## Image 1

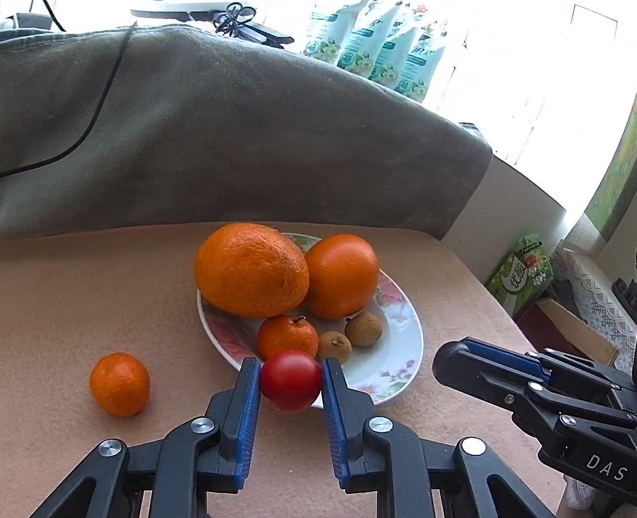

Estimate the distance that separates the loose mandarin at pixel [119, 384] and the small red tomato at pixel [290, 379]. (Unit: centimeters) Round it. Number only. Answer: 10
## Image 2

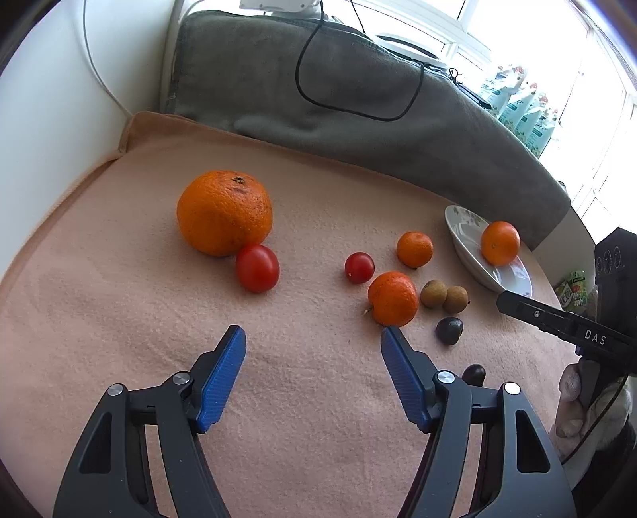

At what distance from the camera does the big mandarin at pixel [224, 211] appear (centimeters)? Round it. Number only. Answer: 15
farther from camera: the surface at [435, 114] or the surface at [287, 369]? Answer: surface at [435, 114]
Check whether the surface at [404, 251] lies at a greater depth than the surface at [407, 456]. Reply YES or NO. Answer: YES
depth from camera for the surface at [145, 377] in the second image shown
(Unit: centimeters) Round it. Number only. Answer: 10
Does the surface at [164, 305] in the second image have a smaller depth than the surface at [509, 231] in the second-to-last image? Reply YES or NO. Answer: YES
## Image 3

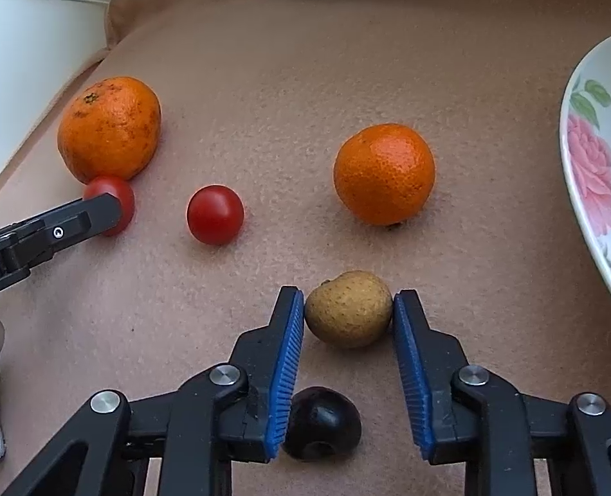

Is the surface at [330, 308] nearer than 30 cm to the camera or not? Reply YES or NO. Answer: YES
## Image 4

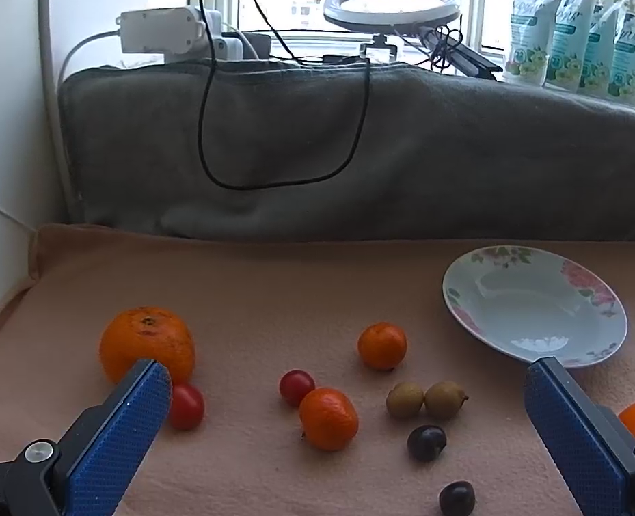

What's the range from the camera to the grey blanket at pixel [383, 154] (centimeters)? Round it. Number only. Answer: 39
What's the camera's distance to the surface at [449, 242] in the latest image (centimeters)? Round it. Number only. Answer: 45
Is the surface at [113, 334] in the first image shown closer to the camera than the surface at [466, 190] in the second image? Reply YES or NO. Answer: YES
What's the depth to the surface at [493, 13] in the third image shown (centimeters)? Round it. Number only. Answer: 17
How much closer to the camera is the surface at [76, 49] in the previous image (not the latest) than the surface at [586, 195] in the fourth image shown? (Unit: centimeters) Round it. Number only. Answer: 9
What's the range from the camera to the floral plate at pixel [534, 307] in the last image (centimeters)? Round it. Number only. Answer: 36
